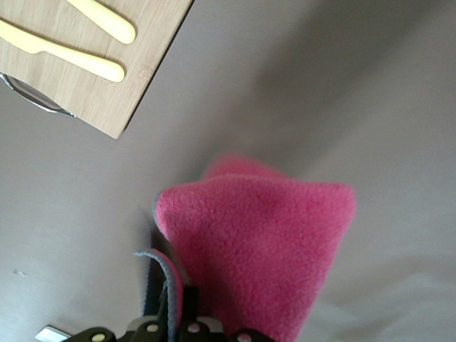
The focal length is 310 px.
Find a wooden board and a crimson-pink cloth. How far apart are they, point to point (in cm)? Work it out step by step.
Wooden board: pixel (106, 104), depth ≈ 38.3 cm
Crimson-pink cloth: pixel (254, 233), depth ≈ 16.0 cm
Difference in the image plane ≈ 19.7 cm
Depth difference = 38.3 - 16.0 = 22.3 cm
Total distance = sqrt(difference in the image plane^2 + depth difference^2) = sqrt(19.7^2 + 22.3^2) = 29.8 cm
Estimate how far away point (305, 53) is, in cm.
32.5
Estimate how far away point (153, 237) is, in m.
0.186
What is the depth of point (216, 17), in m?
0.316
